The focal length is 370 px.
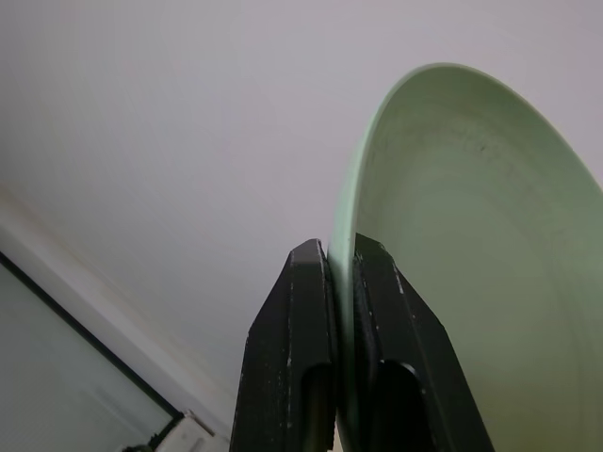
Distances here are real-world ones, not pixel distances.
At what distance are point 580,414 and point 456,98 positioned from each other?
0.14m

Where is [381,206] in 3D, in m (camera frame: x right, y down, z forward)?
(0.028, -0.007, 0.126)

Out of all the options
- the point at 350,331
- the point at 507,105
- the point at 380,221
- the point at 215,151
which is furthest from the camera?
the point at 215,151

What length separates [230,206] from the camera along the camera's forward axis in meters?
0.87

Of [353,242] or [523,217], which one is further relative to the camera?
[523,217]

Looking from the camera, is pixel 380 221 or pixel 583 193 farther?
pixel 583 193

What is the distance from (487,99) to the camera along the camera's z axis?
0.518 feet

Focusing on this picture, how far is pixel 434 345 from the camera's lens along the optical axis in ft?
0.21

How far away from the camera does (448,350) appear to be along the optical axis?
0.06 metres

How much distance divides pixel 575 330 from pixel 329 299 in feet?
0.56

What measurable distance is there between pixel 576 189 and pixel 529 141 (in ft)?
0.13

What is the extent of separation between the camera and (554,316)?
176 millimetres

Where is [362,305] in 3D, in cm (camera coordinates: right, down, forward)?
(1.2, 1.5, 6.9)

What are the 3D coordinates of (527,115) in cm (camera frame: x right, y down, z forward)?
(10.6, -5.1, 16.9)

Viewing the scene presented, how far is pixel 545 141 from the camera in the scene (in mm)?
177

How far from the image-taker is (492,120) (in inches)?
6.41

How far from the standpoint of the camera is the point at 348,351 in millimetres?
70

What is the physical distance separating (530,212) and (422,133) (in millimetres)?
84

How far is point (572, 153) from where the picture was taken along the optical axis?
182 mm

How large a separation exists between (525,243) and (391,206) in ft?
0.31

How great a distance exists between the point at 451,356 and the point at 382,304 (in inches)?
0.56

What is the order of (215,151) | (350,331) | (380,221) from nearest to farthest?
(350,331)
(380,221)
(215,151)
